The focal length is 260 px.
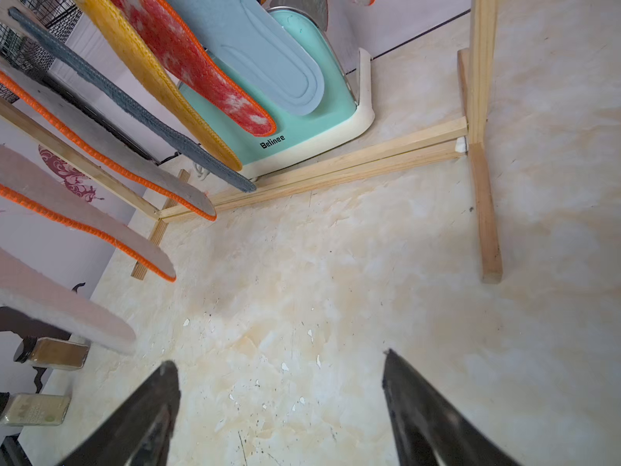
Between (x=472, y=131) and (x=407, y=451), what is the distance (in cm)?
26.5

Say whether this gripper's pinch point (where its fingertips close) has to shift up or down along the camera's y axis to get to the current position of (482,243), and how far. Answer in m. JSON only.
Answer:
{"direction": "up", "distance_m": 0.040}

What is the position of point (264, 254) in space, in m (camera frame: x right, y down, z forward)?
(-0.070, 0.028, 0.378)

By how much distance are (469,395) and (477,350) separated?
3.0 centimetres

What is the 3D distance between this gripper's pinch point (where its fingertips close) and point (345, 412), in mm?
179

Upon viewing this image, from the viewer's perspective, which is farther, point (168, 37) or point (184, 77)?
point (184, 77)

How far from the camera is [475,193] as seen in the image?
251 millimetres

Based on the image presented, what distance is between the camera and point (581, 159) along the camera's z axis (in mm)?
242

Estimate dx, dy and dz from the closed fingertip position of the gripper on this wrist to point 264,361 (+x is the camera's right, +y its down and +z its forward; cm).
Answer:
(-4.4, 9.0, 20.4)

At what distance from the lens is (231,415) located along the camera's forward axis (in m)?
0.289

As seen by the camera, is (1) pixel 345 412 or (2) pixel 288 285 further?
(2) pixel 288 285

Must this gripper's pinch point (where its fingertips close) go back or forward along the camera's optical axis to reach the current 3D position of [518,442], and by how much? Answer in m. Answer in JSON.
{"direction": "forward", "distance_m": 0.093}

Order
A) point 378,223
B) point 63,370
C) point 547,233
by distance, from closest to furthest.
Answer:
1. point 547,233
2. point 378,223
3. point 63,370

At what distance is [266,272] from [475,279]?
234 mm

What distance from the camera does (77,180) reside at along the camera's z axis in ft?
2.185

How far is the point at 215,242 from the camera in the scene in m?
0.450

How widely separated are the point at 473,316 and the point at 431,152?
0.160 metres

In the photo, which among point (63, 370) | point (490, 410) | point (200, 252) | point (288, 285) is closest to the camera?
point (490, 410)

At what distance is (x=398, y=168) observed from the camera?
0.325 meters

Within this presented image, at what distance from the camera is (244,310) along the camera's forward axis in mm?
348

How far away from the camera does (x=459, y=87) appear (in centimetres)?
33.7

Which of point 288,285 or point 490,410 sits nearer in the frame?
point 490,410

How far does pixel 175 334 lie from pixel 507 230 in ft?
1.426

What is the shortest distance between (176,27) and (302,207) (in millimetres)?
242

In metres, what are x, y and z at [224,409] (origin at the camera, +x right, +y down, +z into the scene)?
(-0.100, 0.189, 0.297)

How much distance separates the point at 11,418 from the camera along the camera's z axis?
38.3 cm

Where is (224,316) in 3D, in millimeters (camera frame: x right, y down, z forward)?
(-124, 109, 360)
